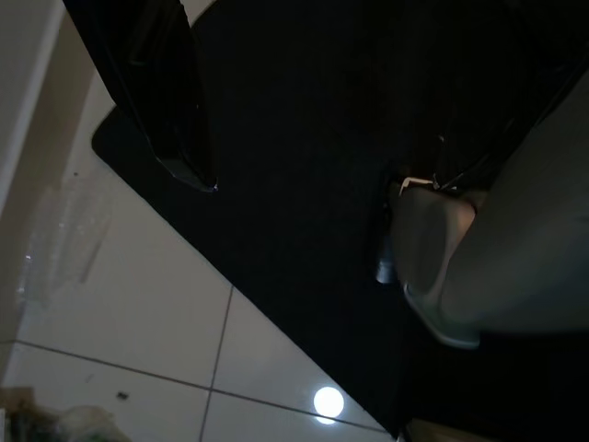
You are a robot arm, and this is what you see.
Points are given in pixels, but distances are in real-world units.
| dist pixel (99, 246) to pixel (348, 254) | 0.376 m |
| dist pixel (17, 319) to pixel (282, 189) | 0.444 m |
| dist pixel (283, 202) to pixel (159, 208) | 0.192 m |
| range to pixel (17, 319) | 0.546 m |
